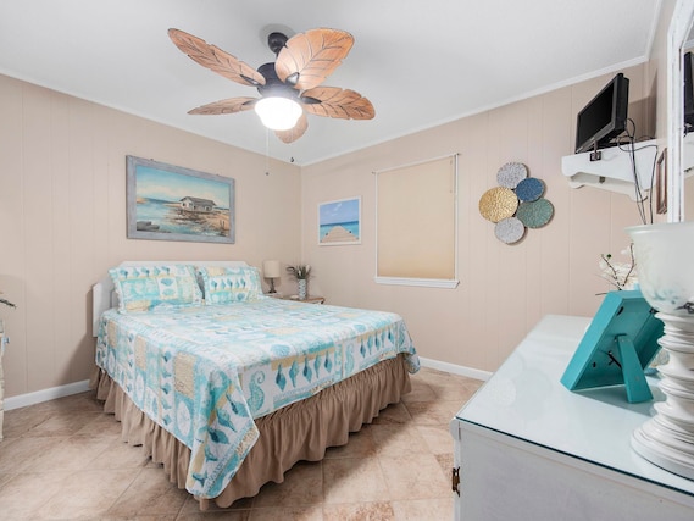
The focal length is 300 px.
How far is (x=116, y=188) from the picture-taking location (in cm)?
284

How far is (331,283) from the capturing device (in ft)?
13.7

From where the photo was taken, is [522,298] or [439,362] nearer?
[522,298]

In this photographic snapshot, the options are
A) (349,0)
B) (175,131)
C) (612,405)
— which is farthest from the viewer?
(175,131)

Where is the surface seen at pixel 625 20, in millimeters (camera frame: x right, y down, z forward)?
(1665, -1440, 1856)

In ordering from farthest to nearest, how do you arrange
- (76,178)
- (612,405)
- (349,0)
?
(76,178), (349,0), (612,405)

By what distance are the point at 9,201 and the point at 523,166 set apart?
4.17 m

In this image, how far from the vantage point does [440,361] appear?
126 inches

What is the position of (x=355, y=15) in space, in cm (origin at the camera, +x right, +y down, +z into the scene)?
(5, -142, 176)

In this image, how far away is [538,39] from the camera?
79.0 inches

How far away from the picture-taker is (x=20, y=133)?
235 cm

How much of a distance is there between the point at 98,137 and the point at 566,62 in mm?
3908

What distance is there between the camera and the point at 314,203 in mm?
4375

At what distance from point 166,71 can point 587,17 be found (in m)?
2.84

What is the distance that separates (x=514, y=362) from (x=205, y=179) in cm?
344

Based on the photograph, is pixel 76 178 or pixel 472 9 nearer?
pixel 472 9

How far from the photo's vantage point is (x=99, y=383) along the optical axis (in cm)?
246

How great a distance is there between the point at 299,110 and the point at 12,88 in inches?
93.1

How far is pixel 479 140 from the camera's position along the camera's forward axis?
2.93 m

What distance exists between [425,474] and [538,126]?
2.77 metres

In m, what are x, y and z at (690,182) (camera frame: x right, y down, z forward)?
(1.07, -0.24, 0.97)

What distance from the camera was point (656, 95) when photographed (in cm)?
189

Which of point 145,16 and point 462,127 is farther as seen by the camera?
point 462,127
